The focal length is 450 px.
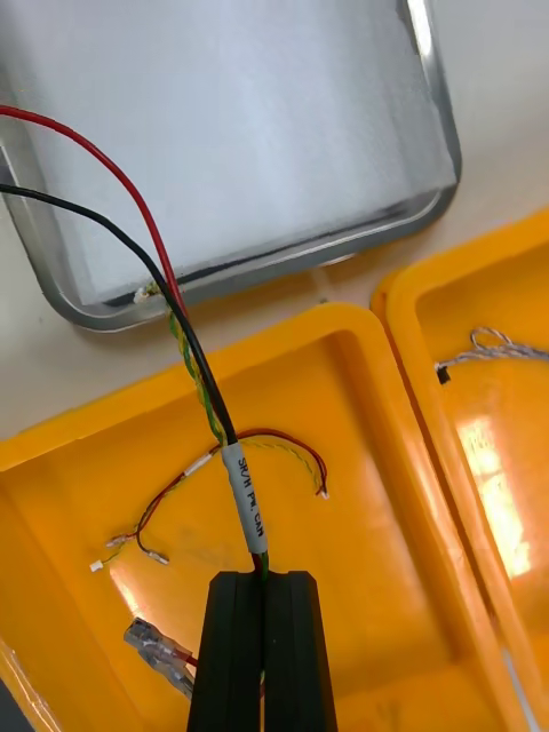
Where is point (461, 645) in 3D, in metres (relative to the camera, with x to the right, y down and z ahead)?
(0.151, 0.215, 0.343)

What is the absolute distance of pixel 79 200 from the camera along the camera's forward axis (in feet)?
0.929

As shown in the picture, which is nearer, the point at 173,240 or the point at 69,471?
the point at 173,240

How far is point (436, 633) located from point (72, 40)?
0.486m

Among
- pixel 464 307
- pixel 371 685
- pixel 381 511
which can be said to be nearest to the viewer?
pixel 464 307

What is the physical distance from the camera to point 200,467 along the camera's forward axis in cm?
32.4

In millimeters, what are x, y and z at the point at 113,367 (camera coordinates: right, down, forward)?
(-105, 1, 314)

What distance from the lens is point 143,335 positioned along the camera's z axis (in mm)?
308

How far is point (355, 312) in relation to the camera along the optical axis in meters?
0.238

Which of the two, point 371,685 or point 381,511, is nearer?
point 381,511

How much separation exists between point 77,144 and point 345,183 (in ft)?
0.551

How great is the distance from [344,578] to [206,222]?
27.9cm

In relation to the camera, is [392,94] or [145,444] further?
[145,444]

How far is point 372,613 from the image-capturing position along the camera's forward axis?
1.157 feet

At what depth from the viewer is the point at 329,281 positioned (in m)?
0.302

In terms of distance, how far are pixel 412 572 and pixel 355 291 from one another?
21.9 cm

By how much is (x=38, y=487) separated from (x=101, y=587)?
9.2cm

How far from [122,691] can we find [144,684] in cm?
1.8

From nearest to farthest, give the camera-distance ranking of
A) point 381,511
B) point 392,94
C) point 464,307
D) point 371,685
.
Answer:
point 392,94 < point 464,307 < point 381,511 < point 371,685

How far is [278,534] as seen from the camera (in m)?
0.337

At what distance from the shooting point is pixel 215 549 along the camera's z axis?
0.339m

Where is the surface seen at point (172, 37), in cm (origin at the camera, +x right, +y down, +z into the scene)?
(-5.5, -19.4, 26.4)

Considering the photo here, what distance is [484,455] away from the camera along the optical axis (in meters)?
0.324
